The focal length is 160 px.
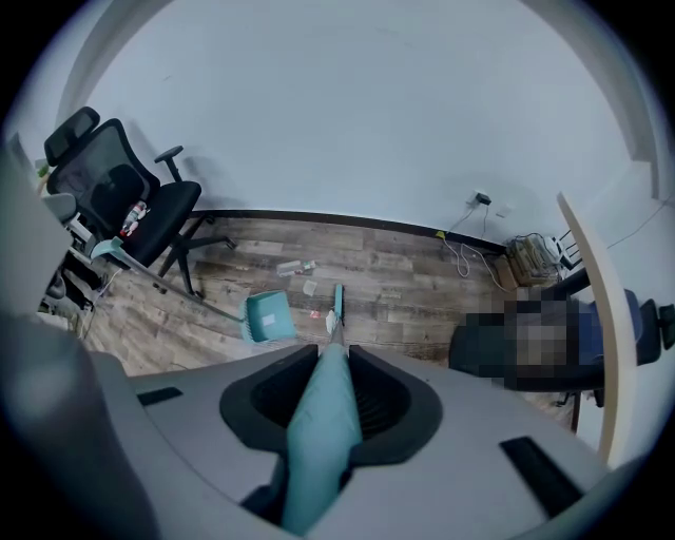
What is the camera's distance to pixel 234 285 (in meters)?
0.82

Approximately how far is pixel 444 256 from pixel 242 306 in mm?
1238

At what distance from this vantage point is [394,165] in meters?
0.63

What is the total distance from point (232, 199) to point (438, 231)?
1409 millimetres

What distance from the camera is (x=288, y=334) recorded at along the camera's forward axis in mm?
718

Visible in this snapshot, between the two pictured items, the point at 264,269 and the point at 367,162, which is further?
the point at 264,269

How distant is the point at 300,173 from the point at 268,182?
20.8cm

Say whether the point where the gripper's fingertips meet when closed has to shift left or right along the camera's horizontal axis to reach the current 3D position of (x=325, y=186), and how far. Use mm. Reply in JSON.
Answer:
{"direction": "left", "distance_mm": 52}

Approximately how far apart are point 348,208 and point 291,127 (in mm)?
524

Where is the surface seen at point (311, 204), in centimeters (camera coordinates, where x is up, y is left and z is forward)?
(39.0, 15.1, 91.9)

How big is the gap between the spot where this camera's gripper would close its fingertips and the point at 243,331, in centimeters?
73.7

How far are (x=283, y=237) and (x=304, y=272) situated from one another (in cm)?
29.1

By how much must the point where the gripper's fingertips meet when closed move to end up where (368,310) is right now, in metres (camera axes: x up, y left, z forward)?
(-0.163, -0.170, 0.678)

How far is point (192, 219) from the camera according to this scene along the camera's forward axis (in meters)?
1.08

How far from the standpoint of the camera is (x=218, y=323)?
72.3 cm

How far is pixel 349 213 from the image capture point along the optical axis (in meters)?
0.95

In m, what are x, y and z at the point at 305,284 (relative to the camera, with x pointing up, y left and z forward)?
(-0.086, 0.167, 0.840)

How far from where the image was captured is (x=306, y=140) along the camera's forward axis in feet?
1.90

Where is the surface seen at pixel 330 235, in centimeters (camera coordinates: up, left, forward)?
(20.5, 3.7, 98.9)

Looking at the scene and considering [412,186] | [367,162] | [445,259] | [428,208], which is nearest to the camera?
[367,162]

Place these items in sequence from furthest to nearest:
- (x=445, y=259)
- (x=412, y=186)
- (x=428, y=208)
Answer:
(x=445, y=259), (x=428, y=208), (x=412, y=186)

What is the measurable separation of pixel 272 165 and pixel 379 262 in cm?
78.7

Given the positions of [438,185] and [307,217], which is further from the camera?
[307,217]

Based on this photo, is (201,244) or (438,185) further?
(201,244)

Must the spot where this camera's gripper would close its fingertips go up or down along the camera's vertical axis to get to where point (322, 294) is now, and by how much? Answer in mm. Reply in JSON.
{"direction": "down", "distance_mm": 86}

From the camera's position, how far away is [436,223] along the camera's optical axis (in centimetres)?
89.6

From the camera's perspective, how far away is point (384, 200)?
828 mm
